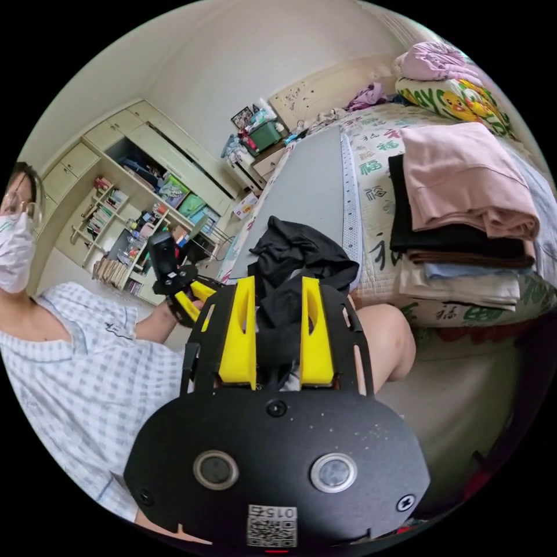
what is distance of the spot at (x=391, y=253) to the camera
30.5 cm.
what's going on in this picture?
a person in a checked top and face mask sits by a bed in a bedroom, with gripper jaws at a bunched black garment and a stack of folded clothes on the bed.
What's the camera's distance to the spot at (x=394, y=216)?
33.5 cm.
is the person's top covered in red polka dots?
no, it has a pale blue and white checked pattern.
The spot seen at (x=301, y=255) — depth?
43.6 cm.
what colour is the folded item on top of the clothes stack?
light pink
